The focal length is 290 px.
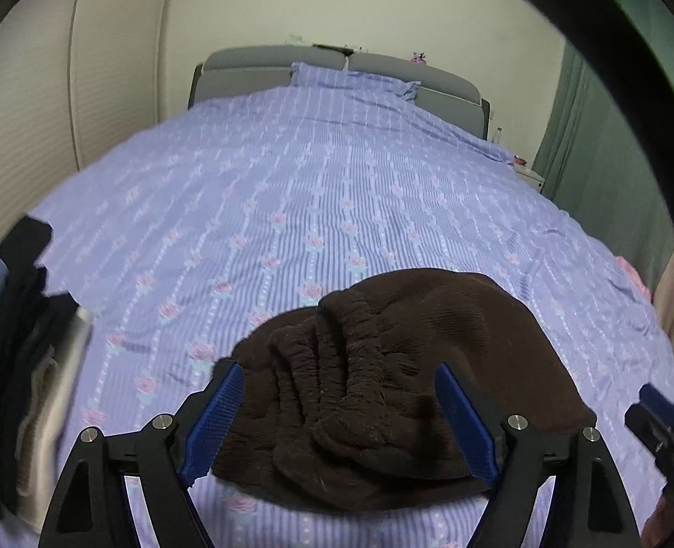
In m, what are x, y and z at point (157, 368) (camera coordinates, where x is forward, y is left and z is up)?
(0.214, 0.164, -0.084)

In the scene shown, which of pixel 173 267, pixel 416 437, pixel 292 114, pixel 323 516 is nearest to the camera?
pixel 416 437

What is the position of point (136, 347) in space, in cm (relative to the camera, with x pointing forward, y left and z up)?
(22.5, 19.7, -6.9)

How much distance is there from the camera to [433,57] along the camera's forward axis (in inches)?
56.38

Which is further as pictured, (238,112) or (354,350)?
(238,112)

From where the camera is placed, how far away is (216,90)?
134.6 cm

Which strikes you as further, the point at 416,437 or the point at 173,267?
the point at 173,267

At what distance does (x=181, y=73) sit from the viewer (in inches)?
58.62

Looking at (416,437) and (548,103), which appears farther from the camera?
(548,103)

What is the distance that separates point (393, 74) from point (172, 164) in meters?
1.364

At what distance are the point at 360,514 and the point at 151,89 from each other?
242.2 centimetres

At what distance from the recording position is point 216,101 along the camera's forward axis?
1237 millimetres

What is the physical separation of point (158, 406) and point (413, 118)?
4.585 ft

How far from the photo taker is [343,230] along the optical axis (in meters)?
0.427

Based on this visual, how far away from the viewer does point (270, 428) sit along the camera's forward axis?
0.155 metres

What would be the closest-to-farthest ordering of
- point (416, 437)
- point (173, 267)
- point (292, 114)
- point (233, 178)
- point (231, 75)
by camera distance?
point (416, 437), point (173, 267), point (233, 178), point (292, 114), point (231, 75)

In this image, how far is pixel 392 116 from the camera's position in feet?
3.762

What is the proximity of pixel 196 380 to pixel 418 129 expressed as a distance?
4.247ft

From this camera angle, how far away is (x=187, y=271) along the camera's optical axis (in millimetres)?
312

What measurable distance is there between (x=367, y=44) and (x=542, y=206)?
4.958 ft

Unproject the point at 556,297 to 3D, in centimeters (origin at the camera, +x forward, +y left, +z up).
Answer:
(41.5, -40.5, -3.8)

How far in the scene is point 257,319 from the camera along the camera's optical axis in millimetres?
270

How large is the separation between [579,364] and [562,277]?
233 millimetres
